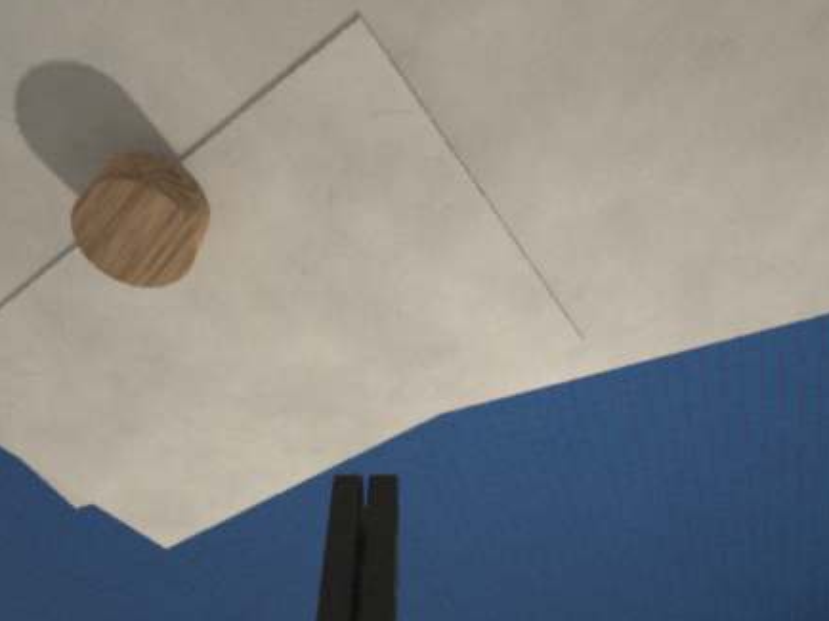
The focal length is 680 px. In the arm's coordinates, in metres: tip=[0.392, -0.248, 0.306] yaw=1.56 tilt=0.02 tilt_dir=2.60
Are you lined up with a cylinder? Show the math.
Cylinder: at (142, 220)
Spot straight below the gripper: (393, 83)
Offset right in the image ≈ -0.116 m
Offset up in the image ≈ -0.050 m
Image right, in the arm's axes = (cos(yaw), sin(yaw)) = (cos(1.56), sin(1.56)) = (0.011, 1.000)
Image up, in the arm's axes = (-sin(yaw), cos(yaw)) = (-1.000, 0.011)
Move = offset right × image right + offset up × image up = -0.116 × (0.011, 1.000) + (-0.050) × (-1.000, 0.011) = (0.049, -0.117) m
Target = tip + move = (0.392, -0.248) + (0.049, -0.117) = (0.441, -0.365) m
Distance to move = √(0.049² + (-0.117)²) = 0.127 m
Lined up (within 0.02 m)? 0.127 ≥ 0.02, so no
